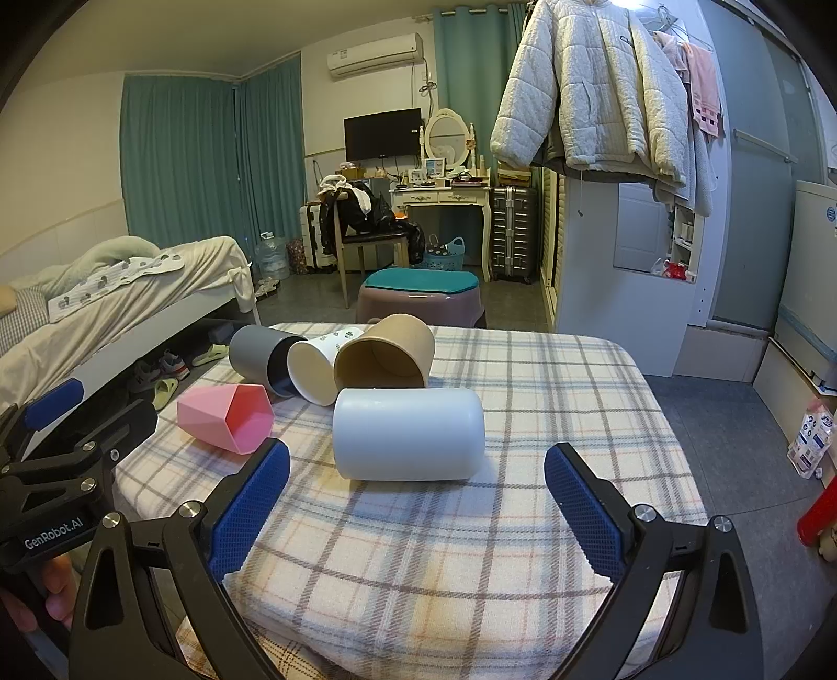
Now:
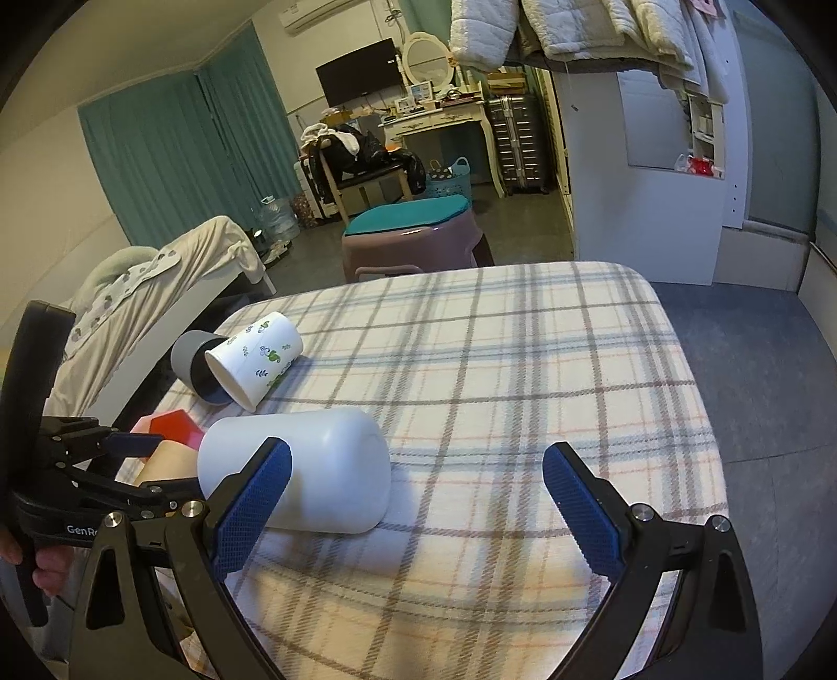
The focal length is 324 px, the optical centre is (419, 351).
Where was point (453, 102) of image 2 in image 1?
[462, 183]
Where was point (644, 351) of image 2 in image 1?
[628, 392]
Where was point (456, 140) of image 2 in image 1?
[454, 220]
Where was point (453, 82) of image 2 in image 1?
[465, 164]
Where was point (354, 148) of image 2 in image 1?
[367, 207]
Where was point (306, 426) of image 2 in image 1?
[449, 394]
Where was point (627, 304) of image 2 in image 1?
[616, 365]
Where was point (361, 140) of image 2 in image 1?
[373, 201]
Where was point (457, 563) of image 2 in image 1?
[534, 503]
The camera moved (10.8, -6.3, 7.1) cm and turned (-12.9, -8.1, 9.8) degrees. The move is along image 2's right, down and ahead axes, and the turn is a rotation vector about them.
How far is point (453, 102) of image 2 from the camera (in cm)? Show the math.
Same point in image 1: (462, 183)
Lens distortion: too large to triangulate
Depth by eye: about 162.4 cm
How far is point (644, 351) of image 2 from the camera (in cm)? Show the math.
Same point in image 1: (628, 392)
Lens distortion: too large to triangulate
Depth by eye: about 20.0 cm
